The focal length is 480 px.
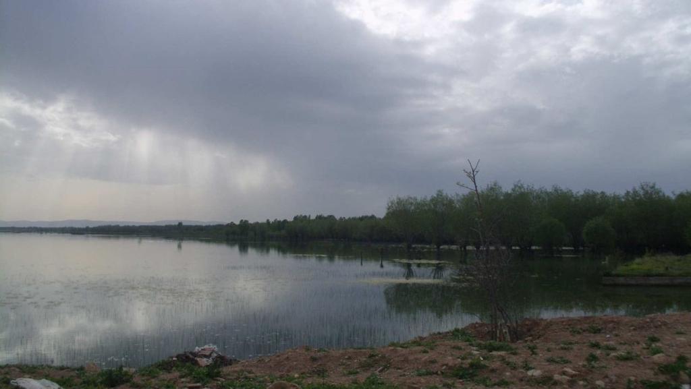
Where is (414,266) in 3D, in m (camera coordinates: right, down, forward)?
(6.87, 7.17, 47.94)

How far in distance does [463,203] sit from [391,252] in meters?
13.7

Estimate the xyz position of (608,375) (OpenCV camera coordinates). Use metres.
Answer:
(4.23, 2.92, 7.77)

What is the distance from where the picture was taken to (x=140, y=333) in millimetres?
17359

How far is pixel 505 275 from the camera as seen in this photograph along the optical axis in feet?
45.7

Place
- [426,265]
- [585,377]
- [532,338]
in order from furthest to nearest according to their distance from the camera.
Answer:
1. [426,265]
2. [532,338]
3. [585,377]

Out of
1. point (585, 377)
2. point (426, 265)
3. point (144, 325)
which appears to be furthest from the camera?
point (426, 265)

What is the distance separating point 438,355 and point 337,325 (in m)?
9.56

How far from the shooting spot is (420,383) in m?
8.07

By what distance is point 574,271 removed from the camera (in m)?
39.8

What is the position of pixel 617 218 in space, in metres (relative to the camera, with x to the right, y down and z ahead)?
(33.46, 2.91, 59.44)

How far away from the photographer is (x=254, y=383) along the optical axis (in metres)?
8.61

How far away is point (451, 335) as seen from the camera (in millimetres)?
13977

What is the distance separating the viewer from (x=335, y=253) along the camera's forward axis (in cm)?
7394

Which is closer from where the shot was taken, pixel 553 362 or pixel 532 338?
pixel 553 362

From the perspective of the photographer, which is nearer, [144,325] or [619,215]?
[144,325]

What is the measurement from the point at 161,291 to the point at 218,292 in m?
3.23

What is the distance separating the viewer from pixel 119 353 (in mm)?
14609

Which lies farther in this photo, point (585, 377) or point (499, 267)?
point (499, 267)

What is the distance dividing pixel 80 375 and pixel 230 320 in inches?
375

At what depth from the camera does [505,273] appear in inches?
550

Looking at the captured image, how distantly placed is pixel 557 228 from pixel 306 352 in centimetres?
5656

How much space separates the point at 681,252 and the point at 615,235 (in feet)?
27.7
